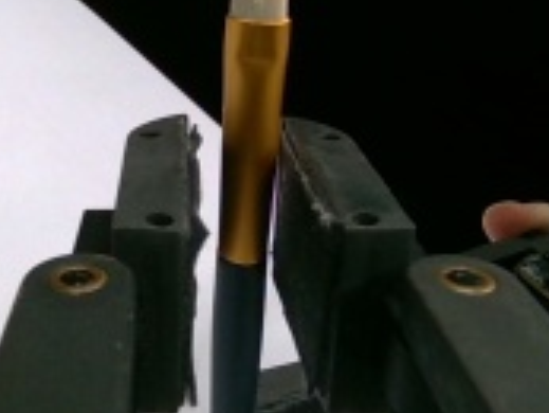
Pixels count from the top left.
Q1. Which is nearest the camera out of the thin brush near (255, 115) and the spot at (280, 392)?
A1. The thin brush near (255, 115), by the look of it.

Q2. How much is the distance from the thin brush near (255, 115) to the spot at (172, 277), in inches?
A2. Approximately 0.9 inches.

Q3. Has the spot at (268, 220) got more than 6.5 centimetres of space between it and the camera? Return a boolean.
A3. true

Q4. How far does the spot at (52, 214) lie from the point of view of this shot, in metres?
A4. Roughly 0.327 metres.

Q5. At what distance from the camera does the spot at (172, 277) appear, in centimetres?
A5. I'd estimate 7.8 centimetres.

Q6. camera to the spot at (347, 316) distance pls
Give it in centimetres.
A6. 8.1 centimetres or so.

